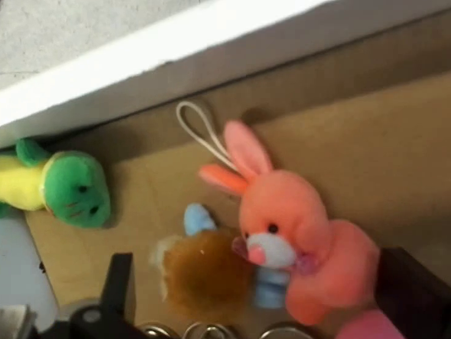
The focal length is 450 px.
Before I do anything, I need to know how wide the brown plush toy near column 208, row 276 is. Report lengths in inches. Around 1.8 inches, I'd say.
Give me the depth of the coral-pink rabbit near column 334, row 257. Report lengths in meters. It's roughly 0.175 meters from the lens.
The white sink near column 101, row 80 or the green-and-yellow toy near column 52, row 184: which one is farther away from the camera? The green-and-yellow toy is deeper.
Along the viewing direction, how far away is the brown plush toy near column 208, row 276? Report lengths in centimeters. Approximately 20.3 centimeters.
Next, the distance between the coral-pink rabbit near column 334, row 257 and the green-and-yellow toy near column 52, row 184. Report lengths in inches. 5.1 inches or so.
